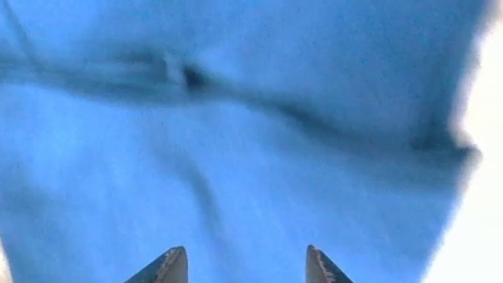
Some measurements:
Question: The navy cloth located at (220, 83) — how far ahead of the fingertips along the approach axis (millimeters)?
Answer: 72 mm.

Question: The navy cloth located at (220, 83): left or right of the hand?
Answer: Left.

